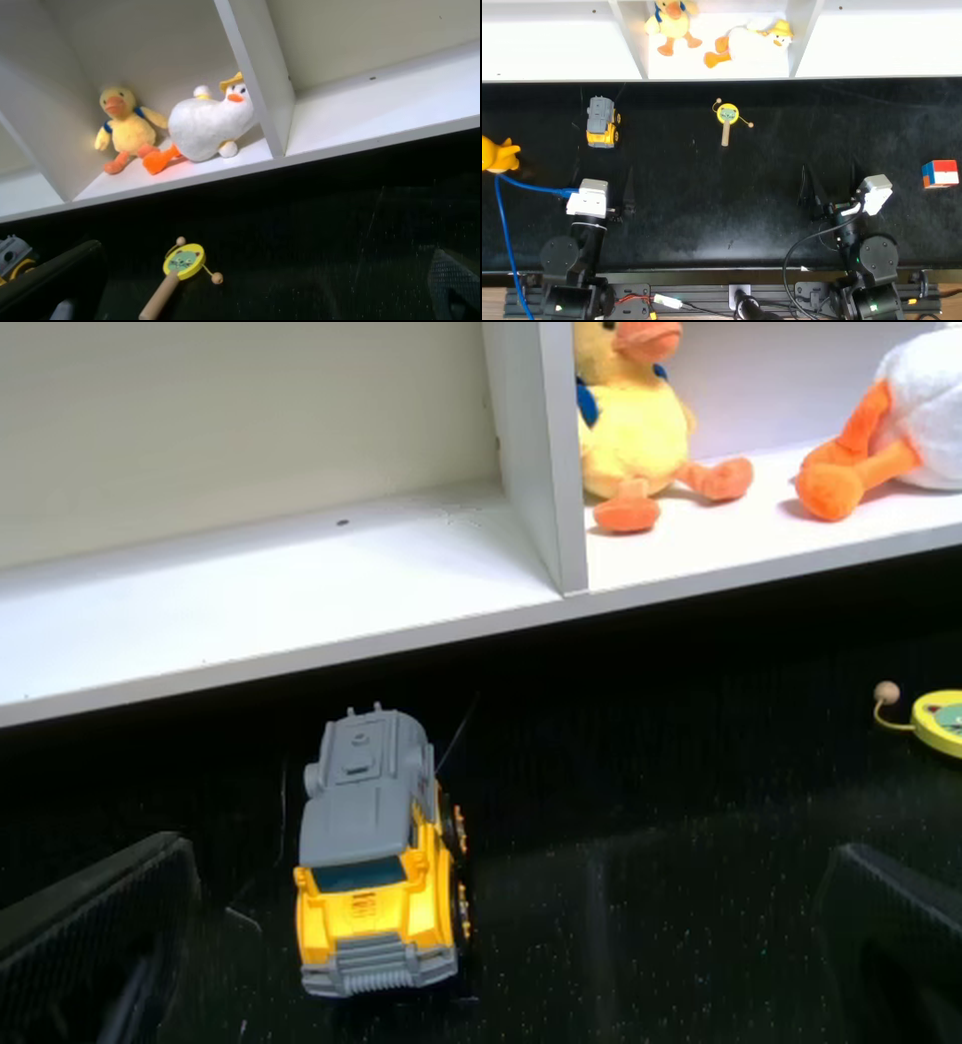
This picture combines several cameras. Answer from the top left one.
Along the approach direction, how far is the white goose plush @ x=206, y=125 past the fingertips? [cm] About 24.5 cm along the axis.
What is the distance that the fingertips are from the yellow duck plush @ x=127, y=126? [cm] 41.4 cm, roughly.
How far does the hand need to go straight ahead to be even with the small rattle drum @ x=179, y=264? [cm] Looks like 17.6 cm.
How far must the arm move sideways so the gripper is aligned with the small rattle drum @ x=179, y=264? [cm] 8.8 cm left.
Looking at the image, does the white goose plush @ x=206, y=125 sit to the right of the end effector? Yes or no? no
